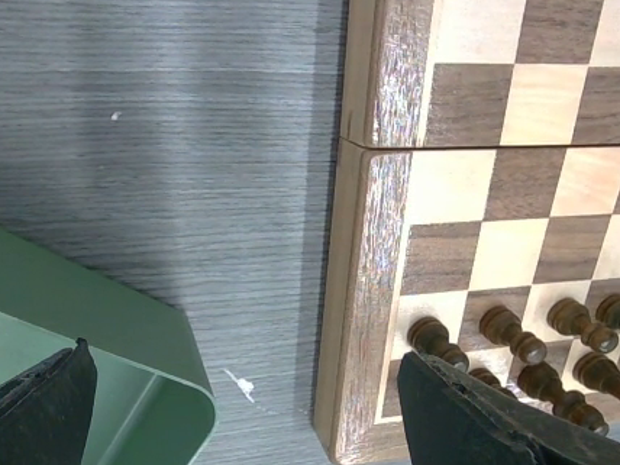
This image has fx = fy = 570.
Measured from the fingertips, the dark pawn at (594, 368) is 19.2 centimetres away.
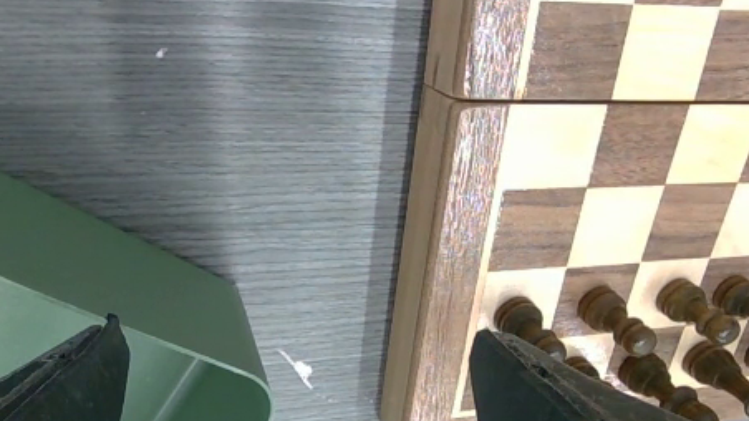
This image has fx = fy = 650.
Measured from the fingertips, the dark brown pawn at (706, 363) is 19.2 centimetres away.
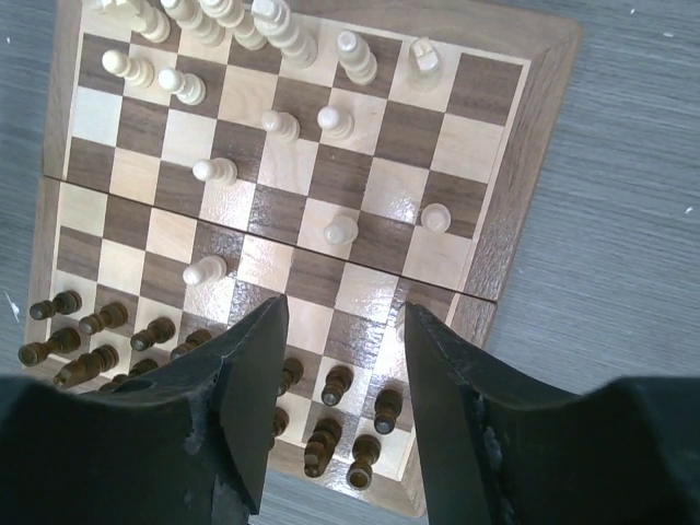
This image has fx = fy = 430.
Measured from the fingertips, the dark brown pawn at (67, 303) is 21.2 centimetres away.
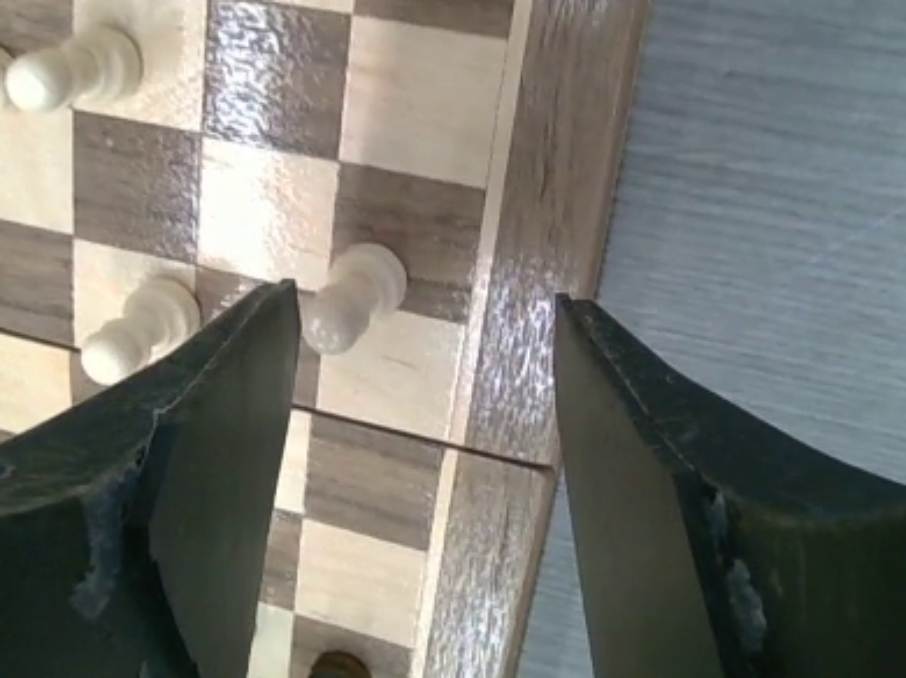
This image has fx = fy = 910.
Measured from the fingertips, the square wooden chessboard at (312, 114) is 5.4 centimetres away.
